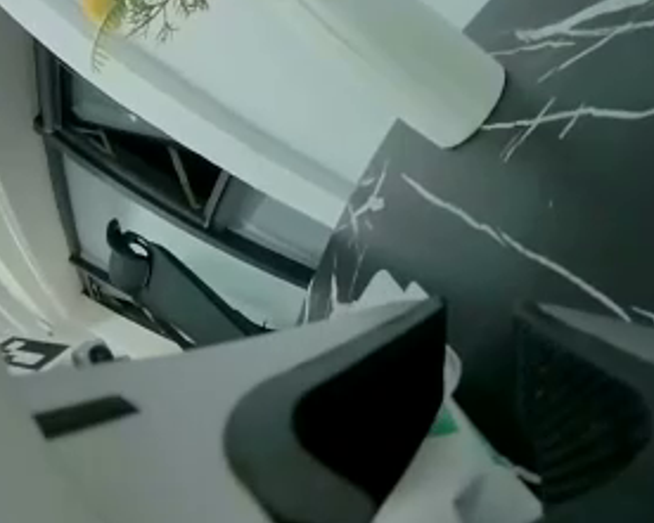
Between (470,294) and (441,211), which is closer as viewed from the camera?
(470,294)

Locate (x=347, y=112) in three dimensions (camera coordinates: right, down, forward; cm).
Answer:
(2.3, -25.7, 61.2)

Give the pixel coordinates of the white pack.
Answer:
(451, 509)

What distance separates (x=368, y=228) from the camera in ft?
1.28

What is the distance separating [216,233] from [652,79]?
174.7 centimetres

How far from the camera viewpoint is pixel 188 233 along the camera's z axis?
1746 millimetres

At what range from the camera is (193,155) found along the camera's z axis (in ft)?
5.69

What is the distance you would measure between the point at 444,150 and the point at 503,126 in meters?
0.08

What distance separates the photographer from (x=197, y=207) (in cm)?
168.5

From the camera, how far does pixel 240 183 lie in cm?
139.5

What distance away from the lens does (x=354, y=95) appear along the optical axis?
1.889 feet

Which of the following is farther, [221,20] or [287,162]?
[287,162]

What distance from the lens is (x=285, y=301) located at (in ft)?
6.73

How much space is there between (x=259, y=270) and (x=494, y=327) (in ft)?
5.60

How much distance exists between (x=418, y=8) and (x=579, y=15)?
0.401ft

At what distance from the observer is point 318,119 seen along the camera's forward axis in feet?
2.13

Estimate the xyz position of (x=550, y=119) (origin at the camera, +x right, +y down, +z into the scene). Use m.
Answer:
(0.125, -0.077, 0.166)

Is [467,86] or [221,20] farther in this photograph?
[221,20]
